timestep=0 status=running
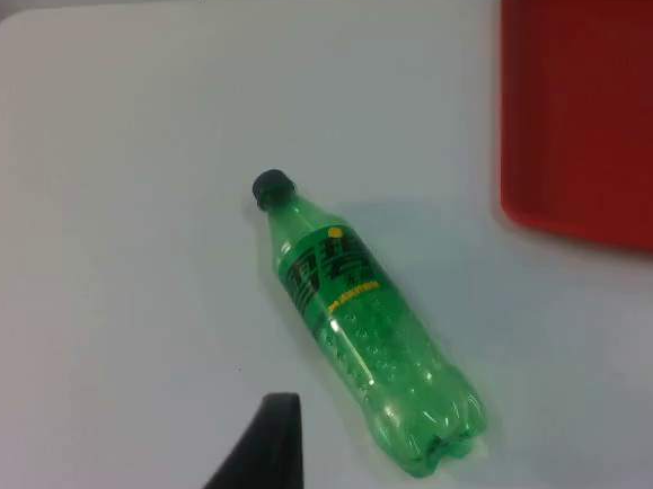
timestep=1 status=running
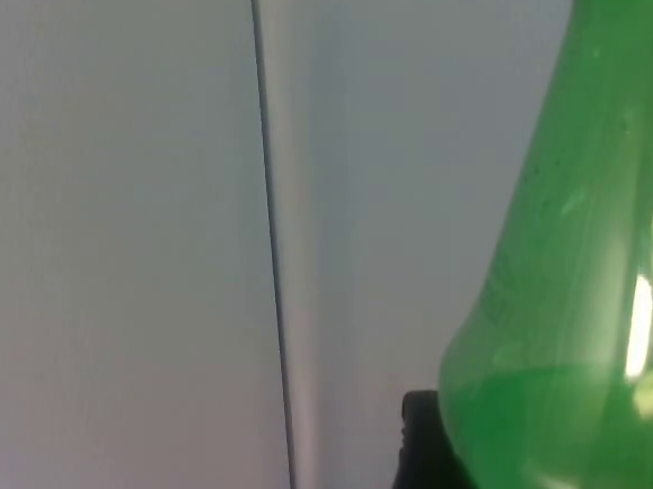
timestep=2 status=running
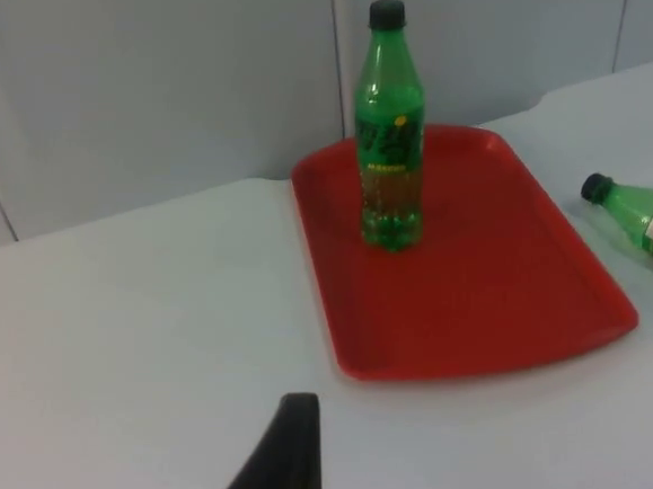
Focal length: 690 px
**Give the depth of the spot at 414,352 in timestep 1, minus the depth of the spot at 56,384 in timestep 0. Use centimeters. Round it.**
-14 cm

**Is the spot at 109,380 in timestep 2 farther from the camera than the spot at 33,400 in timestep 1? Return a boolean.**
true

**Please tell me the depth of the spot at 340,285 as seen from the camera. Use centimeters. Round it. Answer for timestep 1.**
27 cm

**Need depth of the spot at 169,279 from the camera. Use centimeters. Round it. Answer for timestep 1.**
24 cm

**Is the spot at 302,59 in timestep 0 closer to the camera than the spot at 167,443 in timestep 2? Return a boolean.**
false

